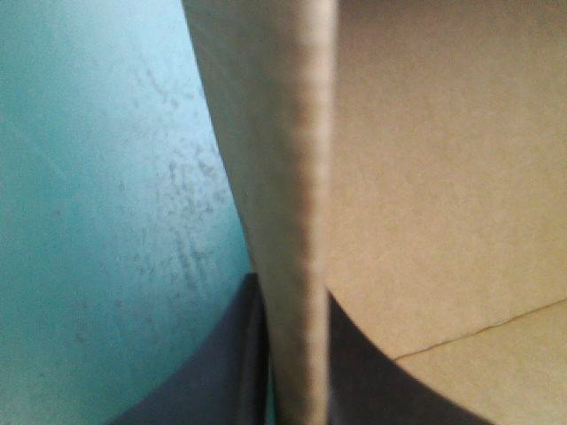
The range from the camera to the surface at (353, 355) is 7.7 centimeters.
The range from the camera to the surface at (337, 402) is 6.2 centimeters.
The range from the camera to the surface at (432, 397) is 6.3 centimeters.
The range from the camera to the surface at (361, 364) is 7.4 centimeters.
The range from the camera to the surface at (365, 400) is 6.3 centimeters.
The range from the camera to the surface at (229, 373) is 7.2 centimeters.
